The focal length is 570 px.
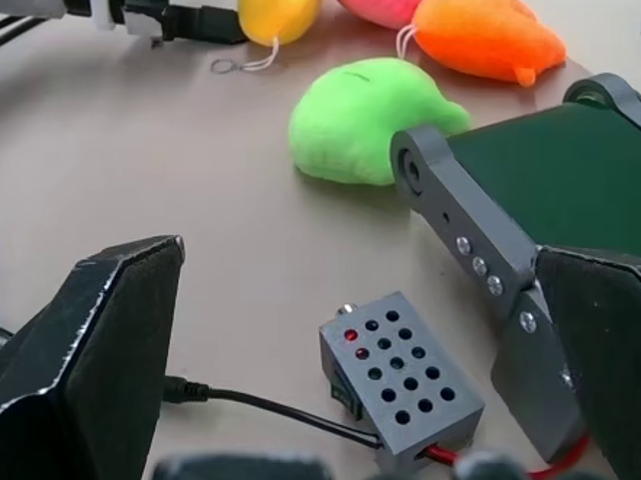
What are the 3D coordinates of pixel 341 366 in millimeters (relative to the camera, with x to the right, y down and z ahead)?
(8, 49, 224)

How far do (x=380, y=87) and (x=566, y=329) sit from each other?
240 mm

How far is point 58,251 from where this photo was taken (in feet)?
1.01

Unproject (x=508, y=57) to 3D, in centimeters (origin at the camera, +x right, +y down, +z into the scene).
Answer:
(12.2, -11.9, 37.0)

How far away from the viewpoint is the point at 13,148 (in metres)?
0.37

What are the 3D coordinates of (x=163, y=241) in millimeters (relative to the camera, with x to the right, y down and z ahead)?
(-25, 0, 91)

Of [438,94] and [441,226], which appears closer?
[441,226]

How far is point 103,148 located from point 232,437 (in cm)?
21.5

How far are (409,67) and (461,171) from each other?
109mm

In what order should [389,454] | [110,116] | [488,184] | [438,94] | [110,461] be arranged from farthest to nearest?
[110,116] → [438,94] → [488,184] → [389,454] → [110,461]

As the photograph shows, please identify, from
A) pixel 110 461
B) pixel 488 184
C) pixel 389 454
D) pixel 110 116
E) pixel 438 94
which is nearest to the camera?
pixel 110 461

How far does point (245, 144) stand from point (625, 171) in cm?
21.5

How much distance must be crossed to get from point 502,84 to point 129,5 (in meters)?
0.26

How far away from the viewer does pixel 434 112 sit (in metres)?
0.31

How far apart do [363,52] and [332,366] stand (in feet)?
0.89

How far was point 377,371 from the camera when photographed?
0.23 meters

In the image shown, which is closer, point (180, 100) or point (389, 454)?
point (389, 454)

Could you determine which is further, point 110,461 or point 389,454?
point 389,454

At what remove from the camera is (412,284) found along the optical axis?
0.28 meters

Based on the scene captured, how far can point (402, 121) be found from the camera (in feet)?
1.00

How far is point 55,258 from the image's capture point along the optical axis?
30.6 cm

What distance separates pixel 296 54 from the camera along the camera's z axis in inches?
16.94

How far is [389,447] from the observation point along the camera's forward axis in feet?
0.67
